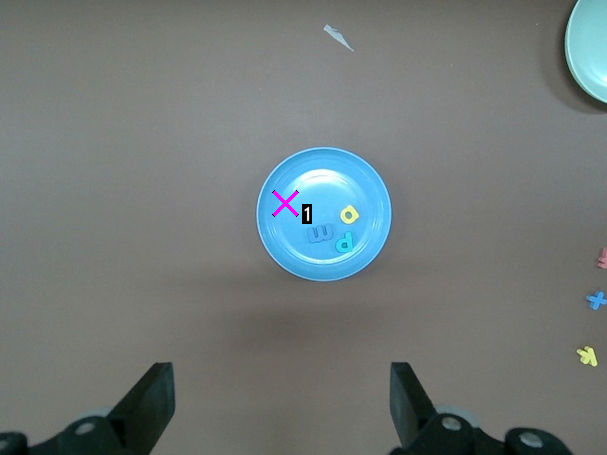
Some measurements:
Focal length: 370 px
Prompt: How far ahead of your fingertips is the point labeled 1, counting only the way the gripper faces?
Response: Roughly 39.6 cm ahead of the tips.

